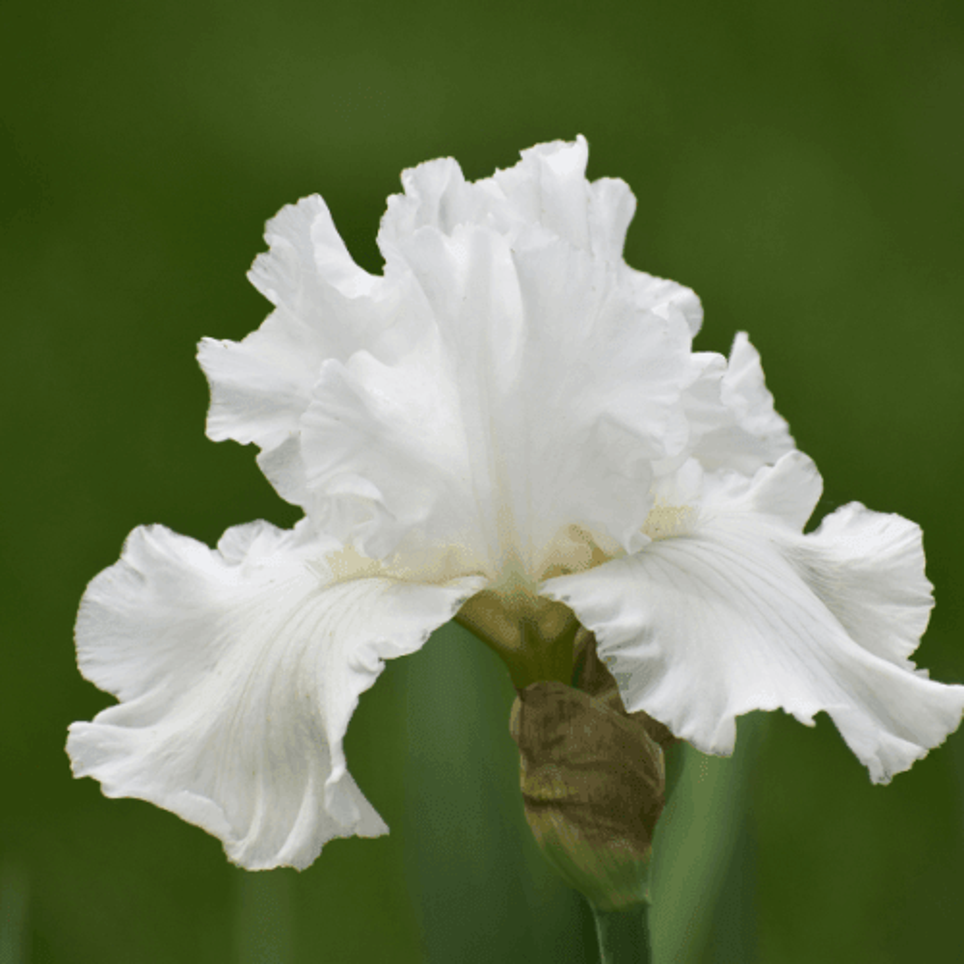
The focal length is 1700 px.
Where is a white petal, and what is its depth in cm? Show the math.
Position in the image: (241, 681)
Edge pixels: (76, 766), (469, 581)
Size in pixels = sqrt((469 - 76)**2 + (766 - 581)**2) = 434 px
Real size ~ 7.2 cm
Distance = focal length * real size / size in pixels = 1700 * 7.2 / 434 = 28.2 cm
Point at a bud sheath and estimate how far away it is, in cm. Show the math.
Position in the image: (589, 789)
Edge pixels: (552, 681), (627, 907)
Size in pixels = sqrt((627 - 552)**2 + (907 - 681)**2) = 238 px
Real size ~ 3.9 cm
Distance = focal length * real size / size in pixels = 1700 * 3.9 / 238 = 27.9 cm
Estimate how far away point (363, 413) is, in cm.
27.6
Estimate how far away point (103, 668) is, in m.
0.294
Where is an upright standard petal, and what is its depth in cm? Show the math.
Position in the image: (463, 365)
Edge pixels: (213, 400), (691, 334)
Size in pixels = sqrt((691 - 213)**2 + (400 - 334)**2) = 483 px
Real size ~ 7.9 cm
Distance = focal length * real size / size in pixels = 1700 * 7.9 / 483 = 27.8 cm
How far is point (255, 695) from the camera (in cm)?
27.9
